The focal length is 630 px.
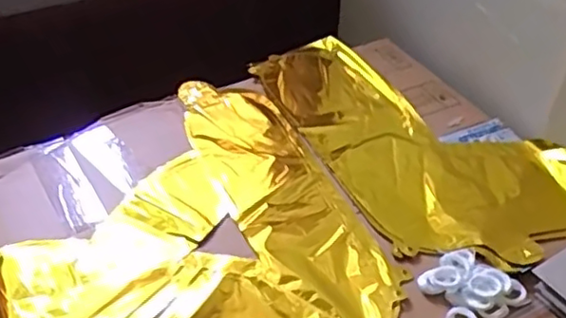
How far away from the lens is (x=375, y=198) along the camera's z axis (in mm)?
644

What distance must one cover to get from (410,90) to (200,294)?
39.5cm

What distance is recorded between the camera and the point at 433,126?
2.431ft

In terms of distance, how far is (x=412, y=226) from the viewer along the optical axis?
0.613 metres

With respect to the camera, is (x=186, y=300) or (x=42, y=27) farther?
(x=42, y=27)

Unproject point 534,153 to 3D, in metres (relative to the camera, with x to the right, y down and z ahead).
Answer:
(0.285, -0.006, 0.708)

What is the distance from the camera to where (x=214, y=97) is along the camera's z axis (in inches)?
30.04

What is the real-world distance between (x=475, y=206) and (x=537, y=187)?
0.286 ft

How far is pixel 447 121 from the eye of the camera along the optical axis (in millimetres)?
747

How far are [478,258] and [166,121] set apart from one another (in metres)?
0.372

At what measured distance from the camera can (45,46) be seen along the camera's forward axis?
39.02 inches

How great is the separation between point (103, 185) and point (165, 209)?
0.080 meters

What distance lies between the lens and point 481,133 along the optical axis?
738 millimetres

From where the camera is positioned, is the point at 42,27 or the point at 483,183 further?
the point at 42,27

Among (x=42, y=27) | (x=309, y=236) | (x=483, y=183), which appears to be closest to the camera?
(x=309, y=236)

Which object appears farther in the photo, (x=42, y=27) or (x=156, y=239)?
(x=42, y=27)

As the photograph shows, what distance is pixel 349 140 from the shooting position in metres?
0.705

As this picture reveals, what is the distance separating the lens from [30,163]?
672 mm

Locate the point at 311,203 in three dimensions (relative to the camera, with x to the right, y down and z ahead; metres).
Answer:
(0.028, 0.045, 0.633)

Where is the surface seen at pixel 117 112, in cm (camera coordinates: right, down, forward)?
(-19.3, -5.4, 73.8)

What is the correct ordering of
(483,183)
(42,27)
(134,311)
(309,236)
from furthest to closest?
(42,27) > (483,183) > (309,236) > (134,311)

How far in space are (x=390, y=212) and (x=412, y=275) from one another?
8.0 centimetres

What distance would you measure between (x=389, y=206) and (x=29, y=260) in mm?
346
